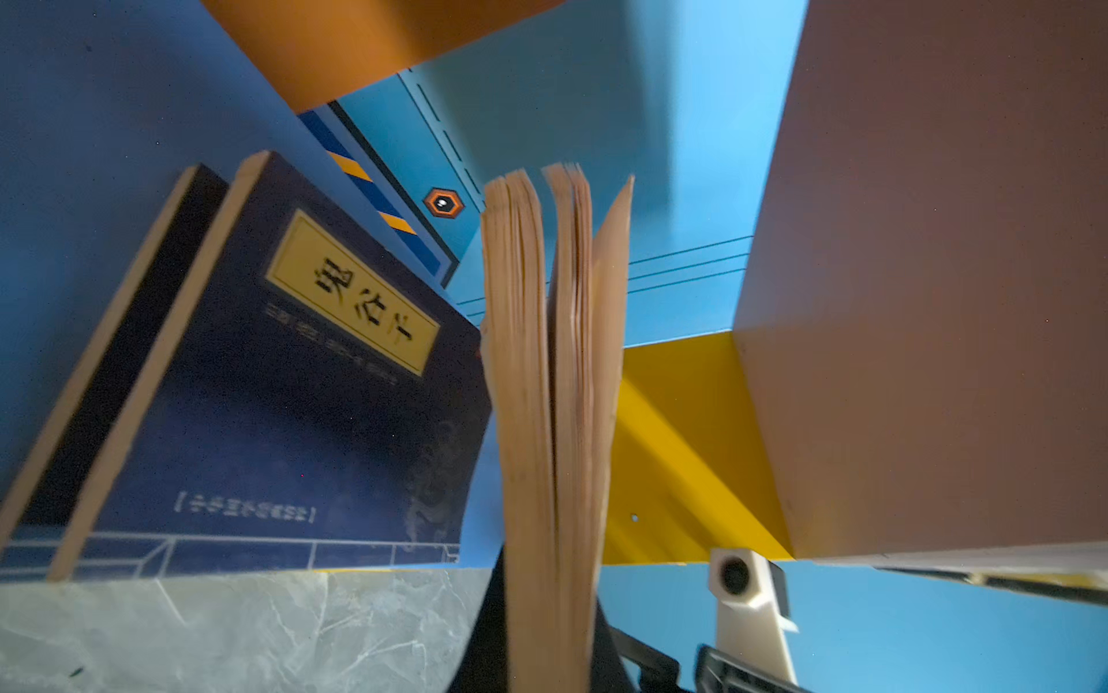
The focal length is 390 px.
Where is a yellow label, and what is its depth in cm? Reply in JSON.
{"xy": [321, 275], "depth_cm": 15.9}
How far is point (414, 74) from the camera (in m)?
0.333
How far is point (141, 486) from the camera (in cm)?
10.3
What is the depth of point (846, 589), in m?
0.569
